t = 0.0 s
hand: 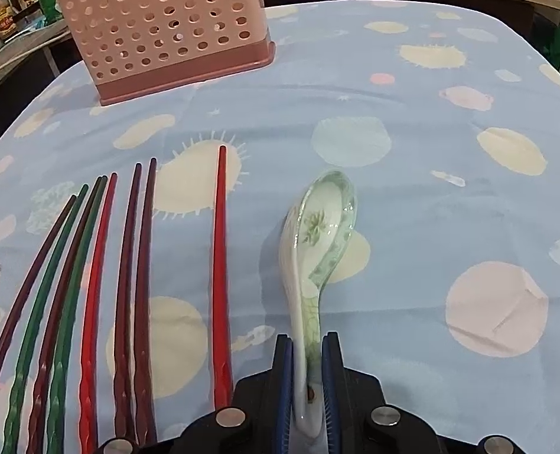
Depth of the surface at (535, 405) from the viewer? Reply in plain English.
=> Around 10.3 centimetres.
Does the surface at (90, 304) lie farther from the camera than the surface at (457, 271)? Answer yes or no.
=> yes
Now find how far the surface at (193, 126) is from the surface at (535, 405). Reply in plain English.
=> Around 26.9 centimetres, point to point.
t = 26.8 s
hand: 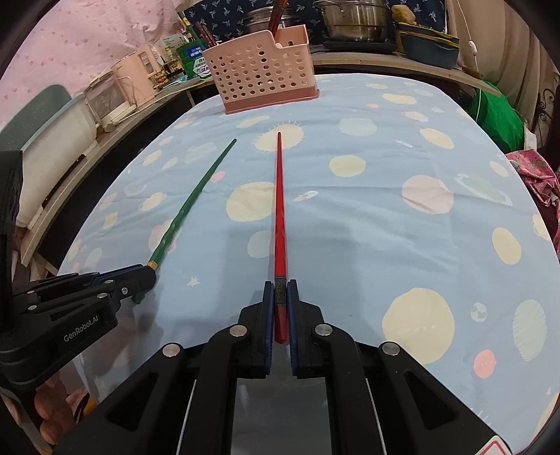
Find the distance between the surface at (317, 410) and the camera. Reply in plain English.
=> 8.6 centimetres or so.
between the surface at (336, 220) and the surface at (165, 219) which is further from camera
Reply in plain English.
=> The surface at (165, 219) lies farther out.
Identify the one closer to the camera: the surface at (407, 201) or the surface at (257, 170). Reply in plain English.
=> The surface at (407, 201).
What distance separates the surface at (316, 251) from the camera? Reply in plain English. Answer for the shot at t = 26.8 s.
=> 14.6 centimetres, roughly.
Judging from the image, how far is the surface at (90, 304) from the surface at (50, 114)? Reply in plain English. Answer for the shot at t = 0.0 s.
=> It comes to 32.9 centimetres.
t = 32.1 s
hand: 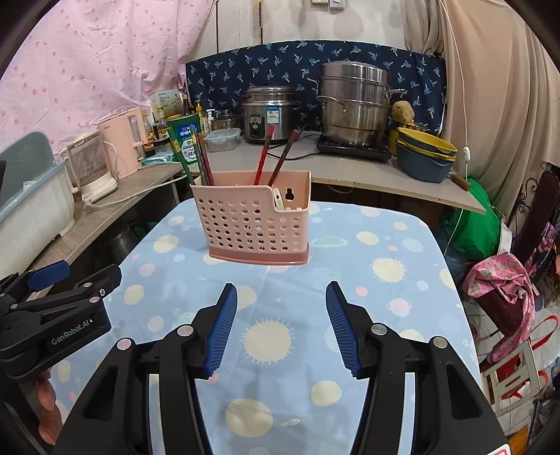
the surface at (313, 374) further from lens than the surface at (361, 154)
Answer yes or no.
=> no
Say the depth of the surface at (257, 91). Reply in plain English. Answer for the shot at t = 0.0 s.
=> 28.0 centimetres.
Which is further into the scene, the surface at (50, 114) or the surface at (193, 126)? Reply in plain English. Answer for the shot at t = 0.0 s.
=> I'd go with the surface at (50, 114).
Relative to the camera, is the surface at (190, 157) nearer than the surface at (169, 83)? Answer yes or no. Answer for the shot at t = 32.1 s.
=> yes
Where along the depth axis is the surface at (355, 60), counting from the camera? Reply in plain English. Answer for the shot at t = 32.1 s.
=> Close to 76.5 centimetres.
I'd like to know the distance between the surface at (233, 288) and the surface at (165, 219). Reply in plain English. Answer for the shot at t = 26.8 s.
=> The distance is about 12.7 centimetres.
